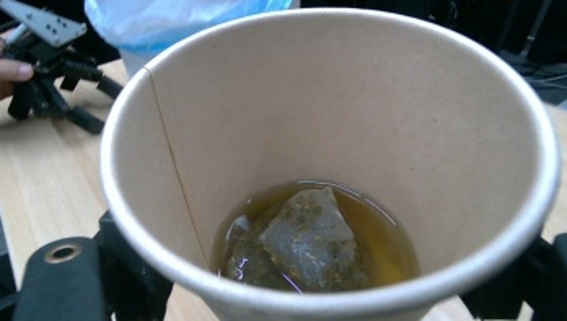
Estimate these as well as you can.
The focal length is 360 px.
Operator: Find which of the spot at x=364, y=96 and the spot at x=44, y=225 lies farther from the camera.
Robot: The spot at x=44, y=225 is more distant.
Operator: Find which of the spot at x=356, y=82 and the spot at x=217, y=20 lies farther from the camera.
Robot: The spot at x=217, y=20 is more distant.
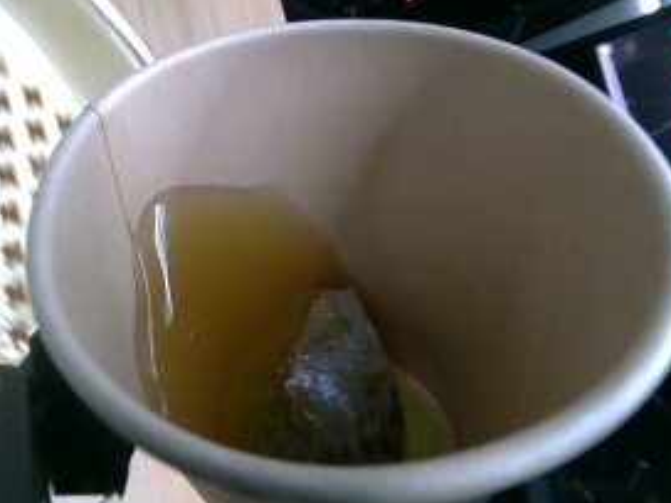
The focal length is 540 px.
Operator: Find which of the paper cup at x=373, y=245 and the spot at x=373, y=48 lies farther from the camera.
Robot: The paper cup at x=373, y=245 is more distant.
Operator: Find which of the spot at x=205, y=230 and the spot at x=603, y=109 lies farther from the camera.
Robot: The spot at x=205, y=230 is more distant.
